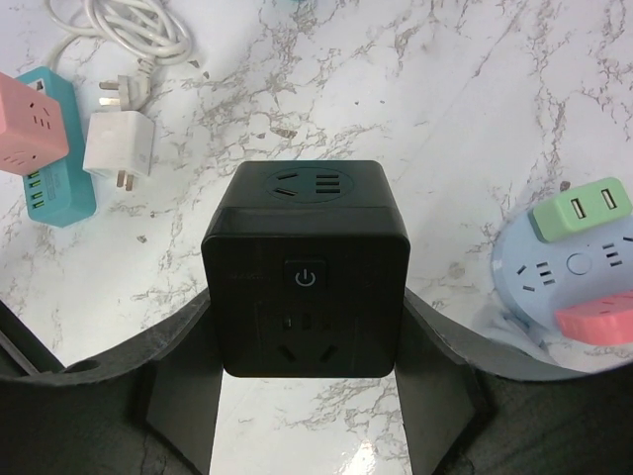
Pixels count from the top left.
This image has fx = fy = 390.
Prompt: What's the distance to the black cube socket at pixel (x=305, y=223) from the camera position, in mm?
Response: It's about 109 mm away.

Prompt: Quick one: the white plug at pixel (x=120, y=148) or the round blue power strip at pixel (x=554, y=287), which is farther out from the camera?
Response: I'd go with the white plug.

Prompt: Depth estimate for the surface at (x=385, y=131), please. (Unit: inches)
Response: That's 13.3 in.

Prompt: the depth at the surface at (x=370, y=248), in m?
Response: Maybe 0.106 m.

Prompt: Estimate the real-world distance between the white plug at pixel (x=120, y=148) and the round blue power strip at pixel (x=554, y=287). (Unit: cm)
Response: 37.2 cm or so.

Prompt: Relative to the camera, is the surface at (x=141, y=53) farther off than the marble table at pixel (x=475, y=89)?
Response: Yes

